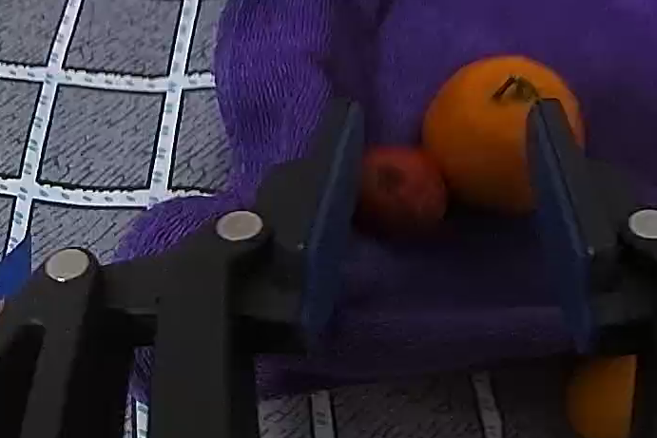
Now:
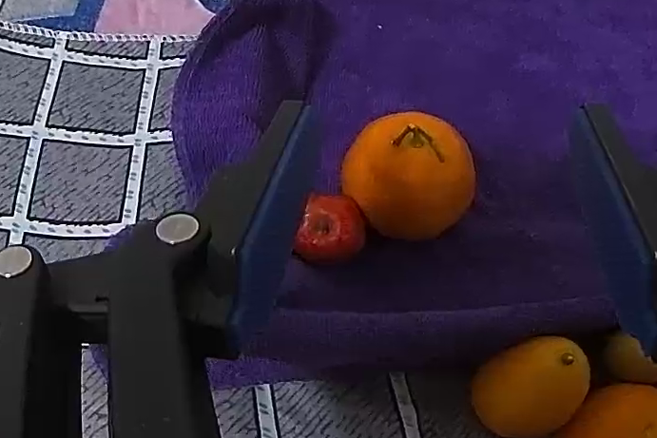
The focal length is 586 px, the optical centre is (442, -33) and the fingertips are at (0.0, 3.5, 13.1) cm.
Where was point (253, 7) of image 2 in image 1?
out of view
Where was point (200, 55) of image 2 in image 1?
out of view
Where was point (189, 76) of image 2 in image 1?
[239, 9]
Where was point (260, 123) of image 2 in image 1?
[327, 68]
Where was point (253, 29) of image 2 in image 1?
out of view
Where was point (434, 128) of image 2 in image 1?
[539, 78]
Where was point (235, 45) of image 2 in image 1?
out of view
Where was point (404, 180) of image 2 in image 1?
[502, 140]
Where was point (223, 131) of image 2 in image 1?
[281, 77]
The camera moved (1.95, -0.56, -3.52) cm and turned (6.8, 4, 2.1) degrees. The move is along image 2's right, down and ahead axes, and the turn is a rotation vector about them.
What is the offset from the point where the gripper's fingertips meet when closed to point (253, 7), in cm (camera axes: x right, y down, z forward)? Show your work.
In image 1: out of view, so can't triangulate
Depth by eye ~ 19.8 cm
Right of the camera ~ -6.7 cm
Down from the camera ~ 1.4 cm
From the fingertips = (right, down, depth) - fingertips = (-6.7, 1.4, 19.8) - (0.0, 3.5, 13.1) = (-6.7, -2.1, 6.7) cm
Is that point where the fingertips would close? no
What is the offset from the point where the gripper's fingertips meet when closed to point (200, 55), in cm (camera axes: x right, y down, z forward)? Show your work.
In image 1: out of view, so can't triangulate
Depth by eye ~ 18.1 cm
Right of the camera ~ -8.0 cm
Down from the camera ~ 2.9 cm
From the fingertips = (right, down, depth) - fingertips = (-8.0, 2.9, 18.1) - (0.0, 3.5, 13.1) = (-8.0, -0.6, 5.0) cm
Is that point where the fingertips would close? no
